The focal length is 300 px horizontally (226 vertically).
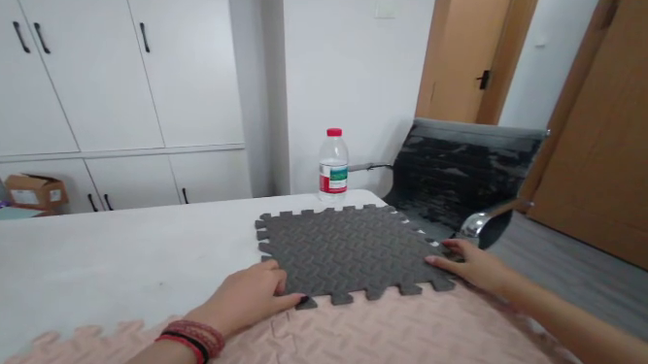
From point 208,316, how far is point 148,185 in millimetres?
1379

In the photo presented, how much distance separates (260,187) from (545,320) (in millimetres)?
2090

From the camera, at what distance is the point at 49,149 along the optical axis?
118.3cm

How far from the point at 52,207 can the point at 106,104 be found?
66.2 centimetres

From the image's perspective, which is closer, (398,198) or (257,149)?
(398,198)

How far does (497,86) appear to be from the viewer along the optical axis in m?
3.33

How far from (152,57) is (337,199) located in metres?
1.05

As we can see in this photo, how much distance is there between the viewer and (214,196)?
1.55m

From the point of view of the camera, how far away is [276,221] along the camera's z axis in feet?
2.05

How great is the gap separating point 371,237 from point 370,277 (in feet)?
0.42

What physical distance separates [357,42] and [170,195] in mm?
1258

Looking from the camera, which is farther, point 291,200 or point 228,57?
point 228,57

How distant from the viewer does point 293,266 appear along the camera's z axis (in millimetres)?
471

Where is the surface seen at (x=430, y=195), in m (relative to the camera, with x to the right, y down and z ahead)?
(0.418, 0.071, 1.290)

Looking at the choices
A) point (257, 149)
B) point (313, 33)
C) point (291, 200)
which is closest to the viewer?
point (291, 200)

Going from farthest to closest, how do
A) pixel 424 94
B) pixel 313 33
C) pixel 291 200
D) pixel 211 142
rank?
pixel 424 94 > pixel 211 142 > pixel 313 33 > pixel 291 200

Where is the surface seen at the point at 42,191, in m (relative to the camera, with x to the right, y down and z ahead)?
(-1.166, 0.053, 1.106)

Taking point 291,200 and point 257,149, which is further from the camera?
point 257,149

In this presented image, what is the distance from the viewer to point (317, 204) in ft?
2.34

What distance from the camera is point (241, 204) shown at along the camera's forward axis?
2.308 ft

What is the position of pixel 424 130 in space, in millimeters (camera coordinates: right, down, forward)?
(387, -269, 1255)

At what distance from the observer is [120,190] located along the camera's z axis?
4.619 feet

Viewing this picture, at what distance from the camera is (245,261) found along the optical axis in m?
0.49
